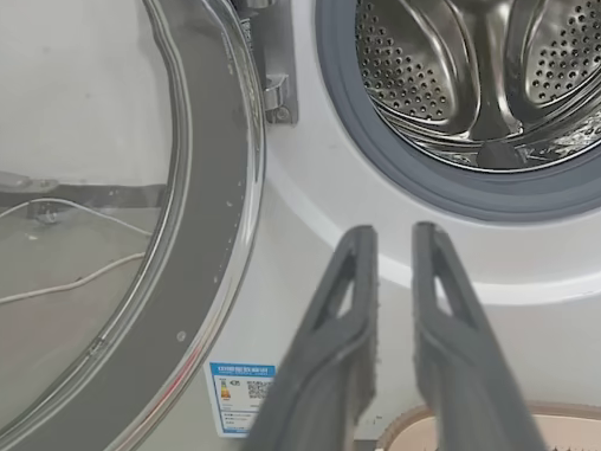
Tell me if point [236, 416] is farther away than point [280, 71]. Write 1 for yes and 0 for no.

1

How far off is point [595, 139] from whoever took this picture?

0.498 m

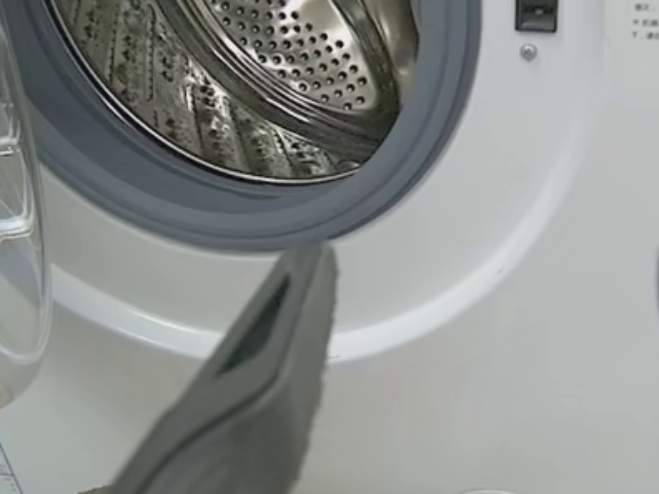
Tell me if the machine at pixel [589, 178] is farther away than point [215, 42]. Write 1 for yes and 0 for no.

0

How far off is point [34, 67] from whoever took this picture?

0.591 m

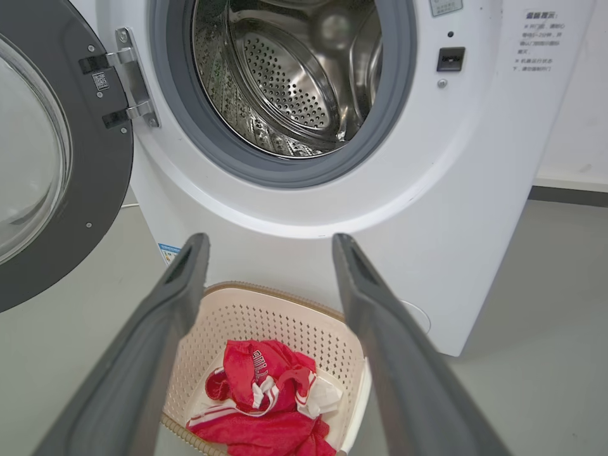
Tell me if the perforated steel drum at pixel [279, 83] is farther away than the washing machine door at pixel [98, 177]. Write 1 for yes and 0 for no.

1

How far off is point [394, 118] from whoever took this picture?

0.372 m

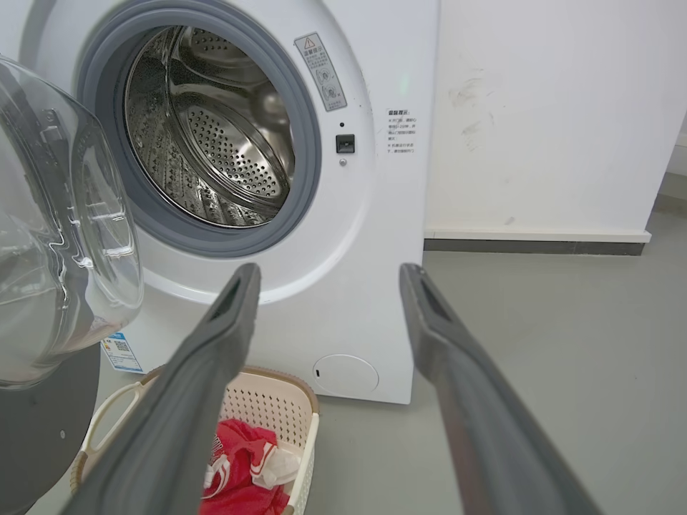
How far off is point [469, 106] from whoever took this picture?

0.917 m

